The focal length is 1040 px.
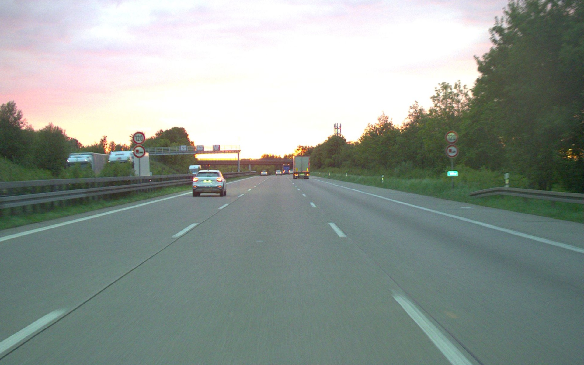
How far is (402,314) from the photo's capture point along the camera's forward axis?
36.3 feet

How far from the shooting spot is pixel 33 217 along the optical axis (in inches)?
1210

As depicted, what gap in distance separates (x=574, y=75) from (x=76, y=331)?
42801 millimetres

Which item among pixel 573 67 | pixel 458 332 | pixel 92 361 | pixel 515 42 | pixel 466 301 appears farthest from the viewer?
pixel 515 42

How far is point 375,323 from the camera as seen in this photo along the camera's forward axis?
10370mm

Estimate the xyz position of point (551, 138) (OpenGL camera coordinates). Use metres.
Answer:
(12.63, 1.93, -50.41)

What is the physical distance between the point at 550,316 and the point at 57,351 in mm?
5160

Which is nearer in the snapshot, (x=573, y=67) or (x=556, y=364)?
(x=556, y=364)

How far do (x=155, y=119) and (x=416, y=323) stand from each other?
4961 cm

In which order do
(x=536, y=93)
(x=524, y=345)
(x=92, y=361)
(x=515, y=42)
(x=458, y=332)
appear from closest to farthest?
1. (x=92, y=361)
2. (x=524, y=345)
3. (x=458, y=332)
4. (x=536, y=93)
5. (x=515, y=42)

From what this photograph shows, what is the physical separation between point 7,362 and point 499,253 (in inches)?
484

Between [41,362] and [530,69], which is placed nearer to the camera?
[41,362]

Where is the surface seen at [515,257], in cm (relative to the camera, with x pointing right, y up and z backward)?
(392, -135, -1810)

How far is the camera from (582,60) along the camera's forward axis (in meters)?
45.6

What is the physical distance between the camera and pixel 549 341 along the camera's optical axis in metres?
9.33

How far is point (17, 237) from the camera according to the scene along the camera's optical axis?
2332 centimetres

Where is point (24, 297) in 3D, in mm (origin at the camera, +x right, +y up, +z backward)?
(-3161, -1407, -12395)

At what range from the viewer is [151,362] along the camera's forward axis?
27.1 ft

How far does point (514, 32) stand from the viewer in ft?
184

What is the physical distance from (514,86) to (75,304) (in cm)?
4129

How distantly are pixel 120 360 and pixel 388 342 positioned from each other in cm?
243

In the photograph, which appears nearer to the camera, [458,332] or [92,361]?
[92,361]

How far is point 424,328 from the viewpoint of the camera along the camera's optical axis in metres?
10.1
